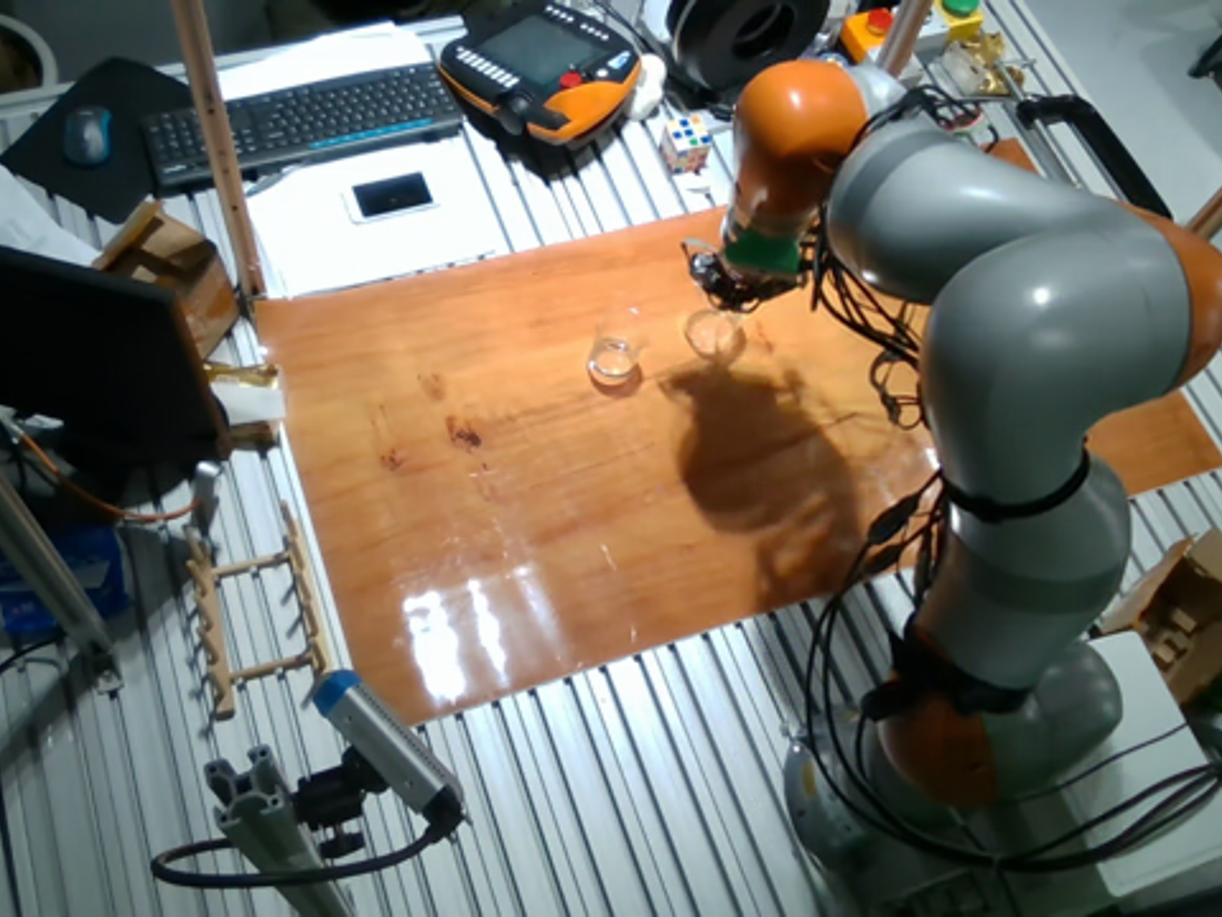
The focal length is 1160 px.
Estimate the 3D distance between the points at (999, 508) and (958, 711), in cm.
19.2
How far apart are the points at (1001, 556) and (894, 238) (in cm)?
25.8
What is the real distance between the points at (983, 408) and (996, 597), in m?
0.19
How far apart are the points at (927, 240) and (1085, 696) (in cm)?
41.4
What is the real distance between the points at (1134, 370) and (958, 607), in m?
0.25
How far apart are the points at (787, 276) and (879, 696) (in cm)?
56.6
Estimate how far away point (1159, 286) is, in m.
0.75
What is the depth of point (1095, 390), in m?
0.76
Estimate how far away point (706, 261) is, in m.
1.37
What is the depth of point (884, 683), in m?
0.99
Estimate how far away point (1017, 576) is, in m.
0.87
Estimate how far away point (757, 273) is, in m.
1.31
